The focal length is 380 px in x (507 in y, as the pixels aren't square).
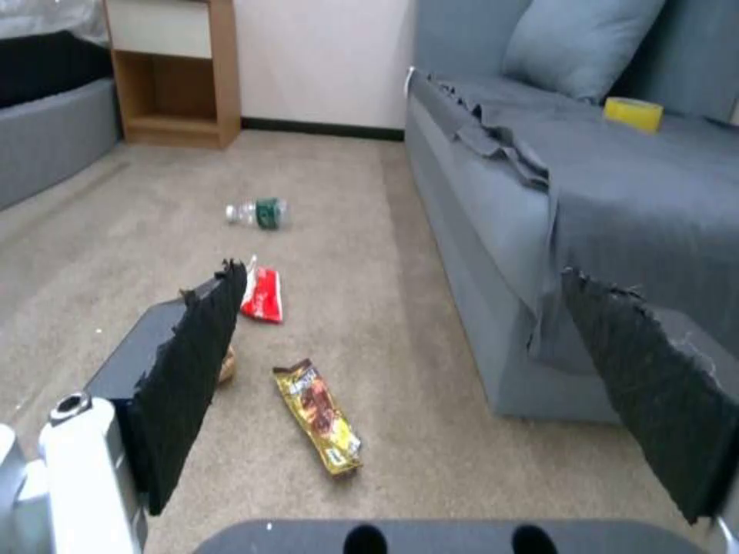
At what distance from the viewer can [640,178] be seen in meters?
0.529

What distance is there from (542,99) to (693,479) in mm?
1091

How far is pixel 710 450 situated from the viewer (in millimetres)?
72

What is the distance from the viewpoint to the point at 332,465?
0.530 m

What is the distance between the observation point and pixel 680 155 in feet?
2.202

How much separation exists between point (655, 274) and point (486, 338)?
0.853 feet

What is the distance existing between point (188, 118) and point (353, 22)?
32.13 inches

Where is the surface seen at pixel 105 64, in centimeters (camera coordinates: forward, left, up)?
(147.2, 105.3, 63.6)

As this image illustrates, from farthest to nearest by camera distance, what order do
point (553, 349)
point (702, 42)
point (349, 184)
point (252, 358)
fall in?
point (349, 184) > point (702, 42) > point (252, 358) > point (553, 349)

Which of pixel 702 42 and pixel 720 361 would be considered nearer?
pixel 720 361

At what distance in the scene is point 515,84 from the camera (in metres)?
1.249

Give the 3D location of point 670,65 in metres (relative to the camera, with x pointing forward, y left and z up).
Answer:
(1.048, -0.848, 0.449)

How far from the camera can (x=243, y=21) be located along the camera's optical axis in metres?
1.707

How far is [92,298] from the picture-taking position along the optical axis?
2.543 feet

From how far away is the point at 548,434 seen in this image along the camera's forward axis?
61.8 cm

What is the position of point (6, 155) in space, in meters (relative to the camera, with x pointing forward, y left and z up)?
(1.015, 0.991, 0.249)

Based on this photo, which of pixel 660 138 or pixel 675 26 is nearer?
pixel 660 138

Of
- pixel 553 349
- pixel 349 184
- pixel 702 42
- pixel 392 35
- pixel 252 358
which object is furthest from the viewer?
pixel 392 35

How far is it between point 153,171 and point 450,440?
1.261 m

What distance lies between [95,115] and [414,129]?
1.164 metres

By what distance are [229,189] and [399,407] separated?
92.0 cm

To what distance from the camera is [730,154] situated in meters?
0.715

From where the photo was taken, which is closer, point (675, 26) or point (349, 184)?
point (675, 26)
